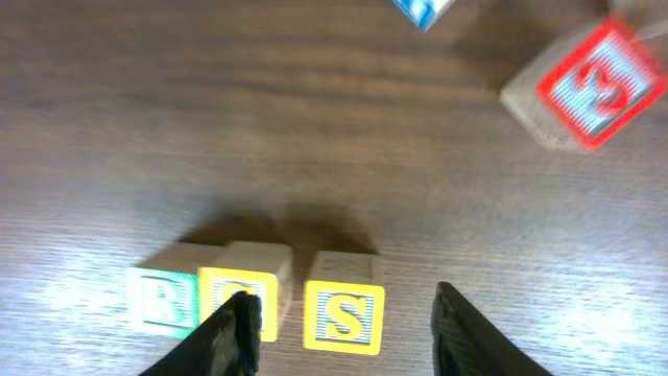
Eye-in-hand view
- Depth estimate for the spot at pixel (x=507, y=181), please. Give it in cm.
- ~14.9 cm
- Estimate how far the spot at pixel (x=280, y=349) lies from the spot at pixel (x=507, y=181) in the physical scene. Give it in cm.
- ~14.0 cm
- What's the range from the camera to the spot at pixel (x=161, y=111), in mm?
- ~159 mm
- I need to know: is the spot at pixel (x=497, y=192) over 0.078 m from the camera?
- Yep
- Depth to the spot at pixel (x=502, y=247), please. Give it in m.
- ~0.155 m
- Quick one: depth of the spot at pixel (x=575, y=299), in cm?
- ~15.6 cm
